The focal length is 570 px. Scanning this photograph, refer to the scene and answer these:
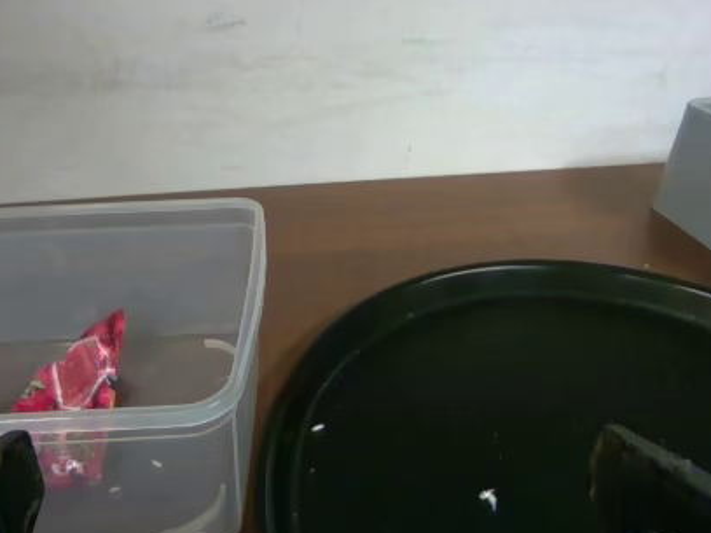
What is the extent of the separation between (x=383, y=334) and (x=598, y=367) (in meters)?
0.14

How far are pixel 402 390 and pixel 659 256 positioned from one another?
282 mm

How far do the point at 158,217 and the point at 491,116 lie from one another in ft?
1.31

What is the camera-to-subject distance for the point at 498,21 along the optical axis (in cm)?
56.4

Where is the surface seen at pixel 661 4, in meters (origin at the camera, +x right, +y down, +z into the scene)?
(0.304, -0.262, 0.577)

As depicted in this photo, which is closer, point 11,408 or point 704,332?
point 11,408

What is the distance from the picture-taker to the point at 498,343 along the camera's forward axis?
0.38m

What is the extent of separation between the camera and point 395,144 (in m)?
0.62

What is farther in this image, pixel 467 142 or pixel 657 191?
pixel 467 142

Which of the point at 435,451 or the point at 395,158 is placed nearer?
the point at 435,451

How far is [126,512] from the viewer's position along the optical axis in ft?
0.80

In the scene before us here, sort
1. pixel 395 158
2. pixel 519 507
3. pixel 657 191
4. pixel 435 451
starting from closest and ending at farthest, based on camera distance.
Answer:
1. pixel 519 507
2. pixel 435 451
3. pixel 657 191
4. pixel 395 158

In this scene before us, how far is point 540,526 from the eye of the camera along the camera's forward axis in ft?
0.88

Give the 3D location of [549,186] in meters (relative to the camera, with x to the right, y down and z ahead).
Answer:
(0.205, -0.086, 0.615)

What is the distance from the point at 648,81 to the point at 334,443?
534 mm

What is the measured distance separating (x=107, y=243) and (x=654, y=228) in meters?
0.47

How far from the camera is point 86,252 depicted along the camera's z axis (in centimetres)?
35.5

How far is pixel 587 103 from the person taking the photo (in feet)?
2.04

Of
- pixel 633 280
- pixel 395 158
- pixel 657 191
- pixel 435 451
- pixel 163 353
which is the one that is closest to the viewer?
pixel 435 451

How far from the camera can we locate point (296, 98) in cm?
57.6

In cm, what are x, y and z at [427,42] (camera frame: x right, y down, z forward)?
(7.1, -22.3, 56.5)

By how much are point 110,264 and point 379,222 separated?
10.37 inches

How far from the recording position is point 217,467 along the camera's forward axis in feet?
0.75
